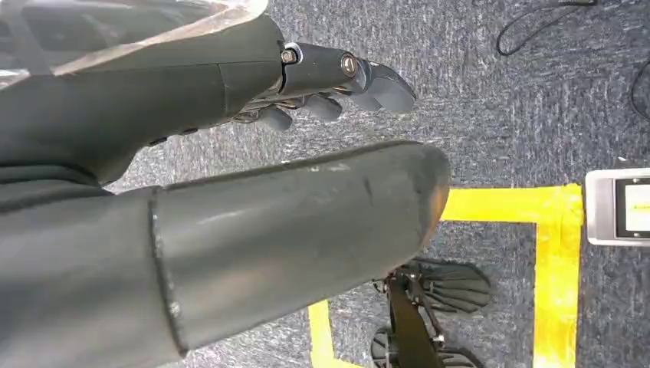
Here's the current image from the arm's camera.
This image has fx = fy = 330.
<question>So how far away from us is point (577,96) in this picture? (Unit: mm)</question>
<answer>Around 503 millimetres.</answer>
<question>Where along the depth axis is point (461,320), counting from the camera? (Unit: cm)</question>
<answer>About 65.0 centimetres from the camera.</answer>
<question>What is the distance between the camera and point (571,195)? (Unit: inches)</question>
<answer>It's 20.8 inches away.</answer>
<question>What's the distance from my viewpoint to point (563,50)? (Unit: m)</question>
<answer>Point (563,50) sits about 0.503 metres away.</answer>
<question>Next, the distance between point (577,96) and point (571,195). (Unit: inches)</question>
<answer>Straight line: 6.2 inches.</answer>
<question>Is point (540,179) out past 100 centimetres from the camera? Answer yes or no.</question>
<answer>No</answer>
